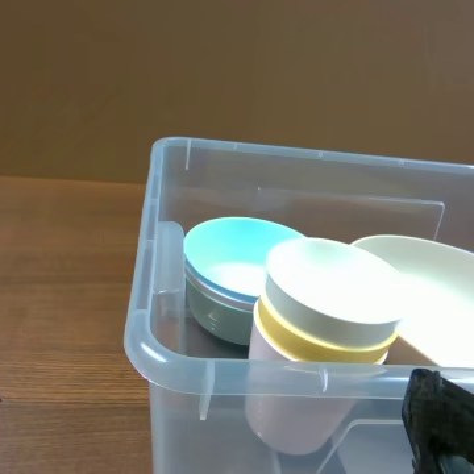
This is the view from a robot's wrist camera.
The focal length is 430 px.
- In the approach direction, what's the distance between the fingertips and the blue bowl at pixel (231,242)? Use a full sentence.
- Measured along the approach axis, the fingertips are short of the blue bowl at pixel (231,242) by 0.28 m.
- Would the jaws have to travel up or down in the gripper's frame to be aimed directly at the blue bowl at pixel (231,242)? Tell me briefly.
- Move down.
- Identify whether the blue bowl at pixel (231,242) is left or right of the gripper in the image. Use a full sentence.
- Relative to the end effector, the blue bowl at pixel (231,242) falls on the right.
